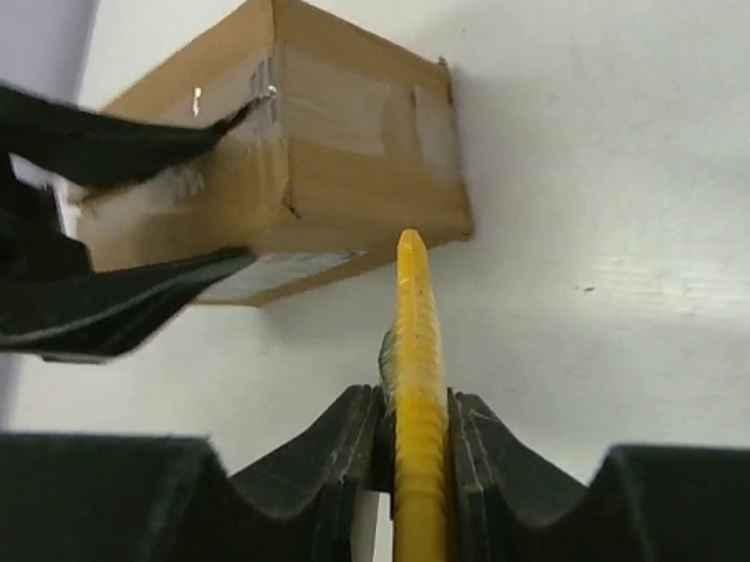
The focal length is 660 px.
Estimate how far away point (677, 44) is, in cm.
28.8
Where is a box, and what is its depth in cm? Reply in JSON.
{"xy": [343, 163], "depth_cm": 27.8}
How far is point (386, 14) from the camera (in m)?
0.424
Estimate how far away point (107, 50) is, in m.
0.745
